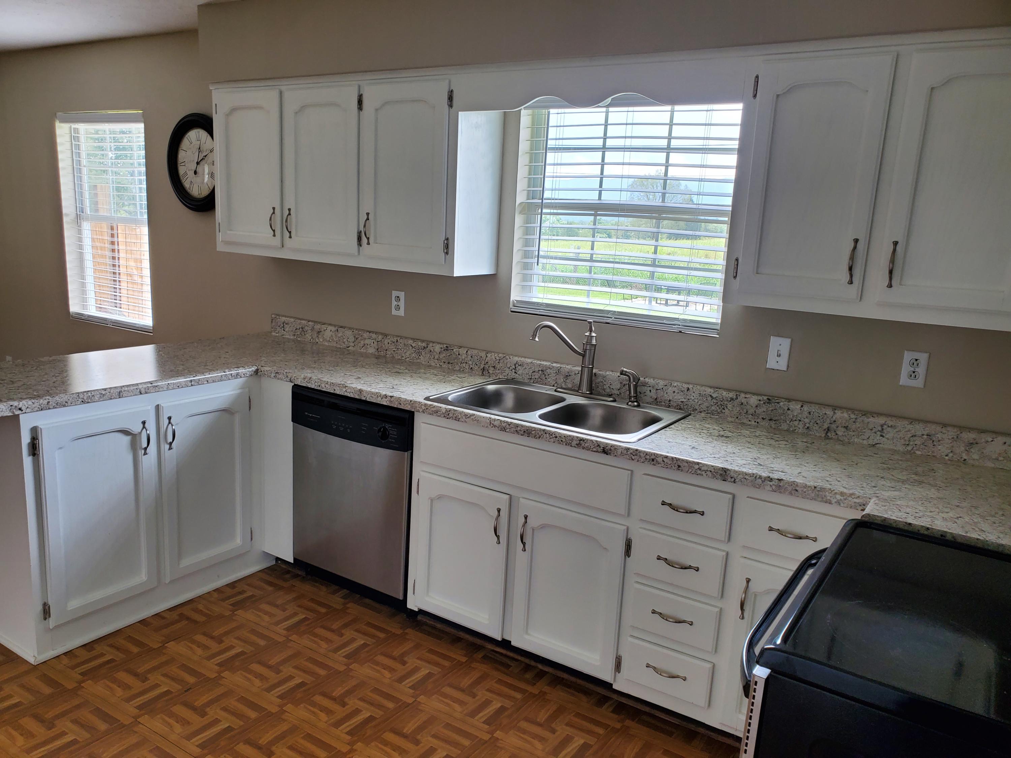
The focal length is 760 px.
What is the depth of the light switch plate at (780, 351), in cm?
266.6
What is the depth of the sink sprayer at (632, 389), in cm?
284.6
